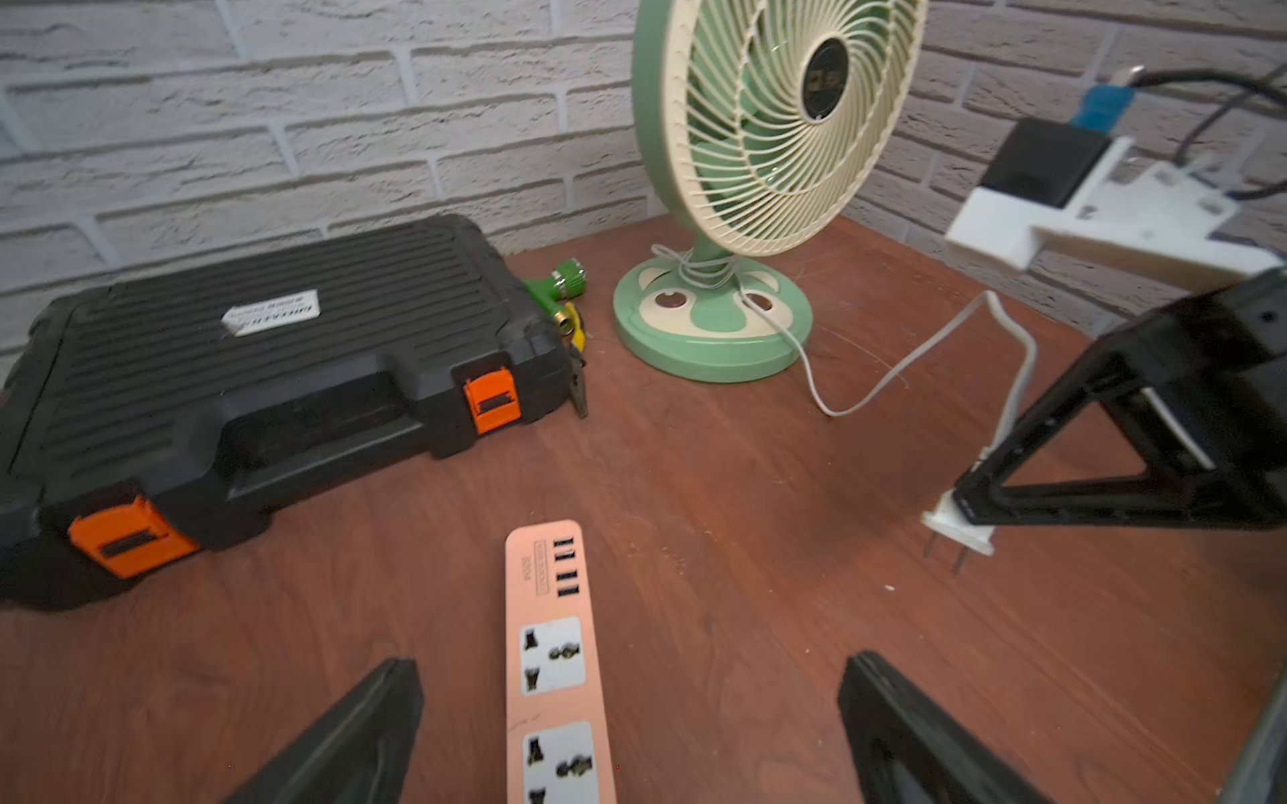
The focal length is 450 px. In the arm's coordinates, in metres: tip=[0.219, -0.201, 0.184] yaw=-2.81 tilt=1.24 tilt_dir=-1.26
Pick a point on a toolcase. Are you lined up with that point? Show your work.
Toolcase: at (171, 425)
Where the gripper would land if it went straight down: (617, 774)
Gap right in the picture ~ -0.274 m
Gap up in the picture ~ 0.150 m
Picture right, in the arm's axes = (cos(yaw), sin(yaw)) = (cos(-2.81), sin(-2.81)) = (-0.946, -0.326)
Picture up, in the arm's axes = (-sin(yaw), cos(yaw)) = (0.326, -0.946)
Move = gap right * picture right + gap up * picture up = -0.274 * (-0.946, -0.326) + 0.150 * (0.326, -0.946) = (0.308, -0.053) m
New position = tip + move = (0.219, -0.201) + (0.308, -0.053) = (0.527, -0.254) m
Distance to move = sqrt(0.308**2 + (-0.053)**2) = 0.313 m
Lined up (within 0.02 m)? 0.313 >= 0.02, so no
